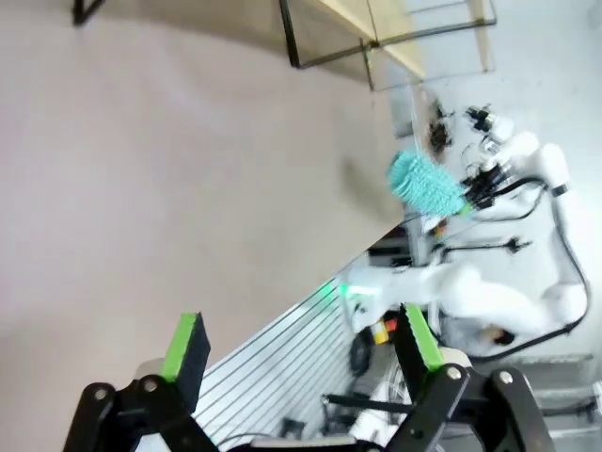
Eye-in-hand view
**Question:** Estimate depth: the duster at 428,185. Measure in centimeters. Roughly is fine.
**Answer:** 70

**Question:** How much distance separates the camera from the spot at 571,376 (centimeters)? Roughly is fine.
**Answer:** 236

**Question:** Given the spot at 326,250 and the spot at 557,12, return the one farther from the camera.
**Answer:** spot at 557,12

